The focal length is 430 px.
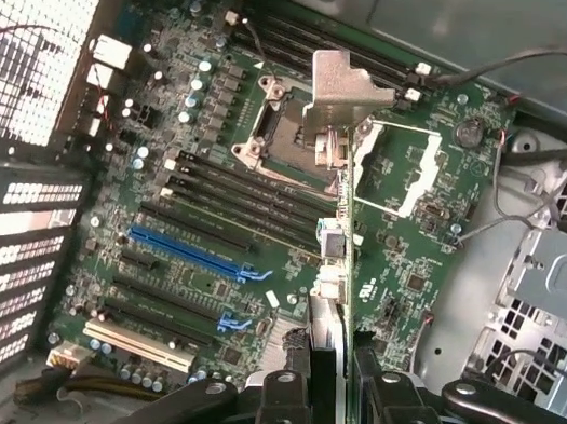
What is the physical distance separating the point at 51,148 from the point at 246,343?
0.663ft

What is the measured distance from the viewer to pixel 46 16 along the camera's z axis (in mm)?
251

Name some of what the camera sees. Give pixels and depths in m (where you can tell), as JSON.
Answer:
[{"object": "gpu", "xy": [328, 347]}, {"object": "green board", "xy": [415, 230], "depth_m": 0.331}, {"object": "wires", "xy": [501, 64]}]

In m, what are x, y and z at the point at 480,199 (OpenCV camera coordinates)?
(0.156, -0.010, 0.328)

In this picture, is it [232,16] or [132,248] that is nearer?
[232,16]

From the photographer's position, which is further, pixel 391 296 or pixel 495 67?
pixel 391 296

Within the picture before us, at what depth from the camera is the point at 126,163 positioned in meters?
0.335

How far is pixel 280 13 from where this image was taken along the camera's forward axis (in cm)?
32.5

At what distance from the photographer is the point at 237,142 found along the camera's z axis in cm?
33.1

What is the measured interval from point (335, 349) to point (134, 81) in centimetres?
27.4

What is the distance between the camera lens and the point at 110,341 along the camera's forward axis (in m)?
0.328

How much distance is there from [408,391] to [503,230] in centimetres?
28.8

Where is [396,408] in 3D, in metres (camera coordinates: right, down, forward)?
(0.024, 0.042, 0.089)

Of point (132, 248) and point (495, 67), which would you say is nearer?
point (495, 67)

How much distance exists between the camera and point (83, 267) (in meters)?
0.340

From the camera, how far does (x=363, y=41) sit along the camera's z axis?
0.324m

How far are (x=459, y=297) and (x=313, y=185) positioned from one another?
0.156 metres

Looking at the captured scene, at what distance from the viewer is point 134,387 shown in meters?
0.335
